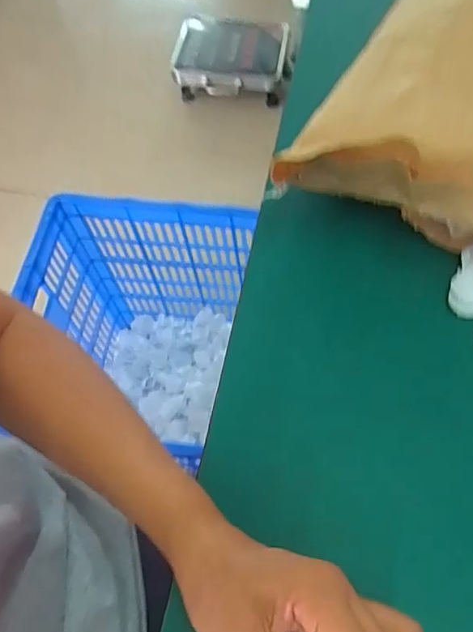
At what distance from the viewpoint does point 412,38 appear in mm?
430

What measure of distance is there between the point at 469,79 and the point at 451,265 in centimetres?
13.7

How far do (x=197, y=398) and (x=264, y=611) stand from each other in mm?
788

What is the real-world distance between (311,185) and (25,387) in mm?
268

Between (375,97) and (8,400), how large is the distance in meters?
0.350

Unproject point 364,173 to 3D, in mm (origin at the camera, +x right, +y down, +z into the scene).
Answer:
(100, -100, 395)

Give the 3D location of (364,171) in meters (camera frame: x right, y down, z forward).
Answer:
(0.099, -0.101, 0.392)

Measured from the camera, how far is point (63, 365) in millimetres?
345

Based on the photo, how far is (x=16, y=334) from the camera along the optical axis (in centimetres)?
35.1

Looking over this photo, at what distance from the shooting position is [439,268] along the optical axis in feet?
1.314

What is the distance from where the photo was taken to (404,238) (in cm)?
41.5

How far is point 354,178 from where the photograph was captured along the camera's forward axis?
1.329 ft

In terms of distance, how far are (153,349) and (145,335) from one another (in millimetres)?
65

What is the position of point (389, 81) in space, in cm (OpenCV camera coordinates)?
(12.3, -17.2, 41.7)

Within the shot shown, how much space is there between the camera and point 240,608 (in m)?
0.217

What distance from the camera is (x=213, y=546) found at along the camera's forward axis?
9.70 inches

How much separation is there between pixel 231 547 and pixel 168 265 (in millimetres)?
859

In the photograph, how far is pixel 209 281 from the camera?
1.096m
